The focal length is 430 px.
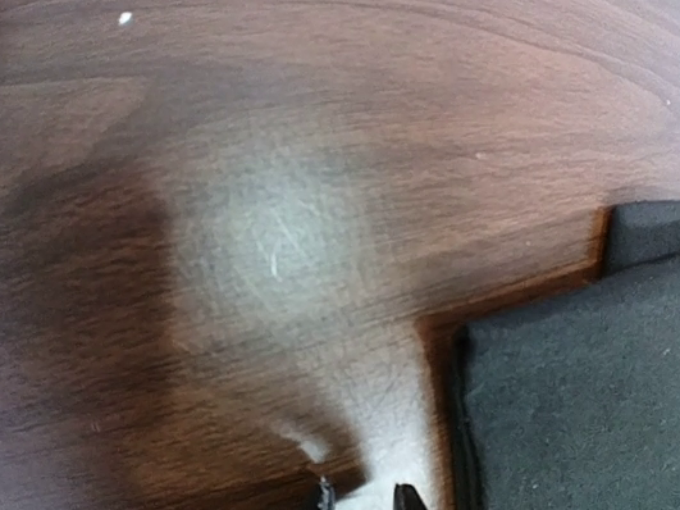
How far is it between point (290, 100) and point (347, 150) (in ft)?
0.056

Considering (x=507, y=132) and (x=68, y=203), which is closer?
(x=68, y=203)

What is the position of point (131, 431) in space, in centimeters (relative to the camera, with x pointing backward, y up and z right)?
(-7.9, -3.6, -4.5)

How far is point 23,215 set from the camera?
72 millimetres

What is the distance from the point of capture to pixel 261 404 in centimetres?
8.9

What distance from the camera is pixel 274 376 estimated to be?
9.0 cm

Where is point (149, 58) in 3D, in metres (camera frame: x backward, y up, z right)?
(-0.080, 0.042, -0.041)

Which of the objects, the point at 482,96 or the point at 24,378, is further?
the point at 482,96

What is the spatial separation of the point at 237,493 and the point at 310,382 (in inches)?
1.25

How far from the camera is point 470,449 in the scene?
0.310ft

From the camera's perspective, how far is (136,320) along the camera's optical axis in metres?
0.080

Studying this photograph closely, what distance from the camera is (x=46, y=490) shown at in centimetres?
7.1

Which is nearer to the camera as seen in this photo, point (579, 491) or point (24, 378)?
point (24, 378)

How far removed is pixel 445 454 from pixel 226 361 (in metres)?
0.064

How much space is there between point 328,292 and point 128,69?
0.215 ft

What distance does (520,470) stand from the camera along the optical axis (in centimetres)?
9.4

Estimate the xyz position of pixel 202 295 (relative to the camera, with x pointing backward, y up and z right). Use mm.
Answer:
(-85, -8, -28)

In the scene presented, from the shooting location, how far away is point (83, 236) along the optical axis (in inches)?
3.00

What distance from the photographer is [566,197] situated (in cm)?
12.0

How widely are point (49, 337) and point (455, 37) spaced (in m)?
0.123

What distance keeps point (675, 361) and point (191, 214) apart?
141 mm
